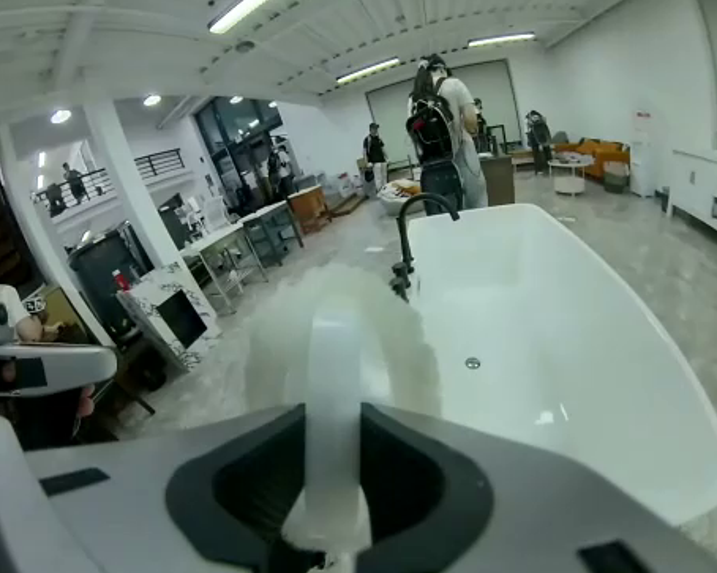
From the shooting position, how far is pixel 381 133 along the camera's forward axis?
5400mm

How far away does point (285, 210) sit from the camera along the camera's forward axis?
11.083ft

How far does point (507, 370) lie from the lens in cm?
87.9

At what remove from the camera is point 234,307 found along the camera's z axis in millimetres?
2390

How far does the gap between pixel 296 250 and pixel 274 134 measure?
16.549 ft

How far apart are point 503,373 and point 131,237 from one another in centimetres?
331.2

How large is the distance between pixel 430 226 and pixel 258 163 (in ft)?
24.48

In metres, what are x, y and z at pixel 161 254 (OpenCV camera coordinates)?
(-1.818, -0.306, 1.782)

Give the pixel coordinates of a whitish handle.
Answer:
[334,403]

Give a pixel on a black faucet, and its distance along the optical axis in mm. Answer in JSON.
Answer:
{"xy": [405, 239], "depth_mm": 826}

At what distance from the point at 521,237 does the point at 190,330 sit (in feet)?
7.87

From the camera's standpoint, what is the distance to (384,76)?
15.212 ft

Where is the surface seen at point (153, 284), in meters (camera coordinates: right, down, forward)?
(-1.496, -0.017, 1.389)

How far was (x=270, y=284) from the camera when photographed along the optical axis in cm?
265.3

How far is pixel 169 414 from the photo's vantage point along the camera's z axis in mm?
1210

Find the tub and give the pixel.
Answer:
(563, 343)

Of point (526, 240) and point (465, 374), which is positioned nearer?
point (465, 374)

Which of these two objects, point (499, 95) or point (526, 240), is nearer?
point (526, 240)

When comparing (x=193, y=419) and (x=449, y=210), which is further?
(x=193, y=419)

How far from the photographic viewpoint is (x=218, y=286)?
2.12m
